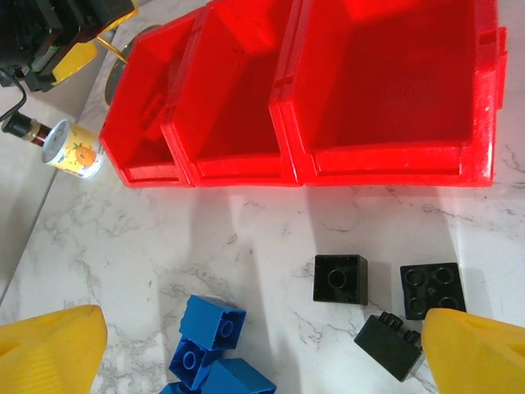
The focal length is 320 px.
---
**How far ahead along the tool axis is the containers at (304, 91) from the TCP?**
approximately 168 mm

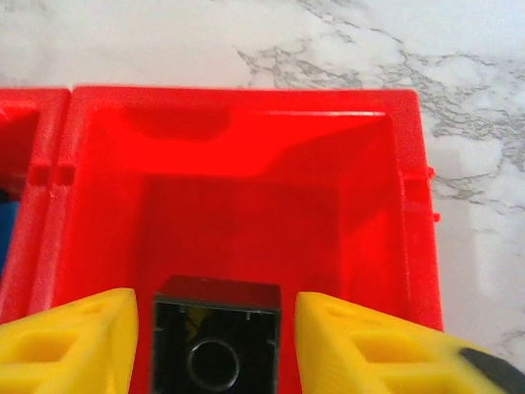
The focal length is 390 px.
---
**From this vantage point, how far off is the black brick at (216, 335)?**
approximately 91 mm

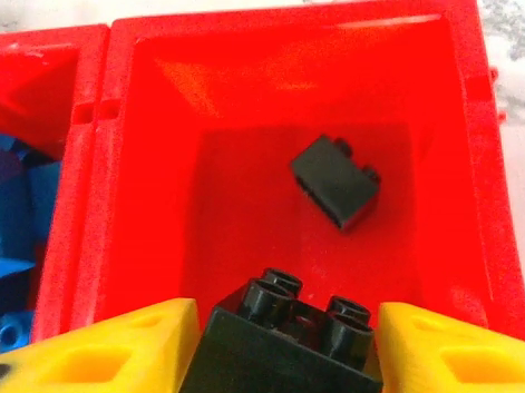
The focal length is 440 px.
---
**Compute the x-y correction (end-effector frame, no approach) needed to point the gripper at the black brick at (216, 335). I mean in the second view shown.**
right 0 mm, down 4 mm

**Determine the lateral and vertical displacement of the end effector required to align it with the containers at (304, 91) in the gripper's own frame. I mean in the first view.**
right 27 mm, up 46 mm

